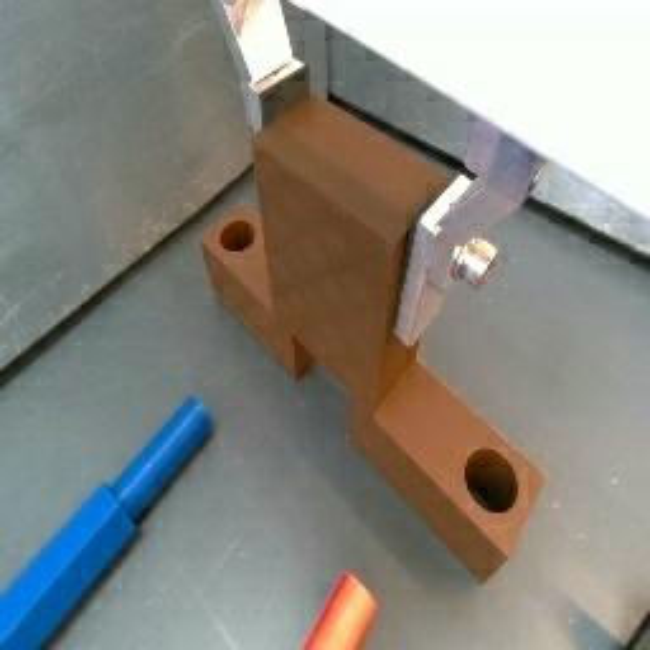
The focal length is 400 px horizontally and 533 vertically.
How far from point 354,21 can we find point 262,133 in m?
0.07

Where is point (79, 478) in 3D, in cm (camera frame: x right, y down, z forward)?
(-11.2, 5.3, 18.5)

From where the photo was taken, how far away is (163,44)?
0.26 meters

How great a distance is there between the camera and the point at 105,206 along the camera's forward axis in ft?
0.78

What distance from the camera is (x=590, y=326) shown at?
0.22 m

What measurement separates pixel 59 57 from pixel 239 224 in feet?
0.40

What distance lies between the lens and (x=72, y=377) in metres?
0.21

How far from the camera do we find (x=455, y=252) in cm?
11.4

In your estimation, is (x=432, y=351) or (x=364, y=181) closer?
(x=364, y=181)

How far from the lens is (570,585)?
0.511 ft

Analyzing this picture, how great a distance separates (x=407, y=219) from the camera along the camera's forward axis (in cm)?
12.3

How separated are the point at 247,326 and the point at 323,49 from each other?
20.9cm

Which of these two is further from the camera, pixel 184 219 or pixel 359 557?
pixel 184 219

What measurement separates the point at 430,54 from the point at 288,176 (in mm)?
73

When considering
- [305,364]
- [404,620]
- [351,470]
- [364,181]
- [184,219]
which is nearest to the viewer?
[364,181]

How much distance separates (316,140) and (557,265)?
177 mm

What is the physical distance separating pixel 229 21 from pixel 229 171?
0.512 feet

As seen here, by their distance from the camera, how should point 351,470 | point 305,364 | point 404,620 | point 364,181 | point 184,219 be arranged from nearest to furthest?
point 364,181
point 404,620
point 351,470
point 305,364
point 184,219

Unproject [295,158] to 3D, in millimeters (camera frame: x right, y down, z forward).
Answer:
(-8, -44, 139)

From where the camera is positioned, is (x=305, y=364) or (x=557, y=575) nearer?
(x=557, y=575)

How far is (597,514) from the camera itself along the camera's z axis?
0.553 ft

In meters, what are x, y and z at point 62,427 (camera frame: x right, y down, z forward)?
(-0.129, 0.038, 0.198)

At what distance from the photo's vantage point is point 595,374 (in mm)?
202
